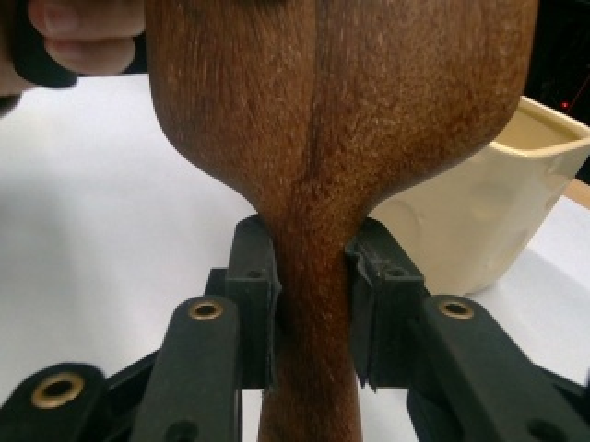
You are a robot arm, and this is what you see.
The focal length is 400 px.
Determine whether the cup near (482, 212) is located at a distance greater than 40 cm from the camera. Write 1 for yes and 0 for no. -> 0
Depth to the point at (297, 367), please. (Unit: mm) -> The camera is 81 mm from the point at (297, 367).
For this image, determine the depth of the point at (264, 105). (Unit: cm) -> That's 7.7 cm.
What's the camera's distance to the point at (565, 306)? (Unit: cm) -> I'd estimate 27.1 cm.
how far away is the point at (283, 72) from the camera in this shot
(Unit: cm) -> Its depth is about 7.5 cm.
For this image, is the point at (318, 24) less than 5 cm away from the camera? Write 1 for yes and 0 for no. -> 0
